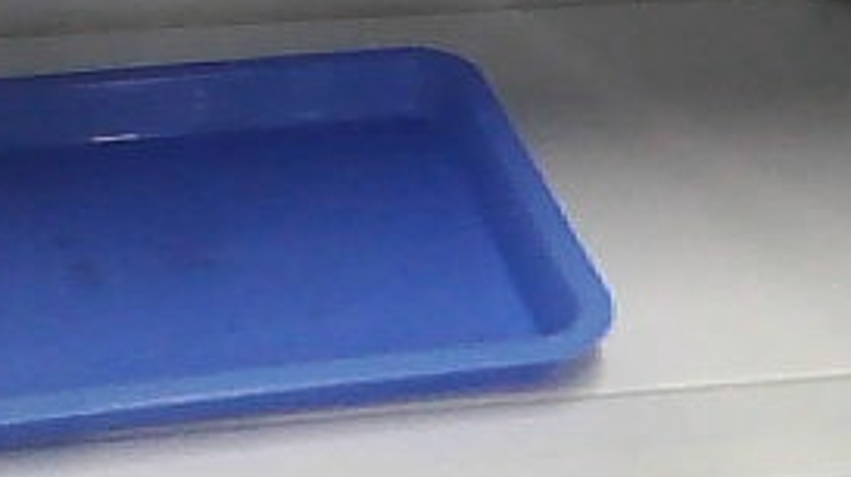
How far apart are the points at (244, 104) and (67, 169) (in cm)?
10.7
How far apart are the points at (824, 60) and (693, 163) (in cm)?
15.3
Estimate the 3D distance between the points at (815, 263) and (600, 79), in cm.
18.8
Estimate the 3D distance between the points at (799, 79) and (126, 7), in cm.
39.7
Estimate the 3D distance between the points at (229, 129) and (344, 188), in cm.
8.8
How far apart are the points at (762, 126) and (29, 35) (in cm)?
41.6
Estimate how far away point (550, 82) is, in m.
0.84
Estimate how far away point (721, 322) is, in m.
0.65
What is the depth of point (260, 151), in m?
0.77
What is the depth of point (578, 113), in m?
0.81
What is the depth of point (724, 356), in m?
0.63
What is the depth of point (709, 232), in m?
0.71
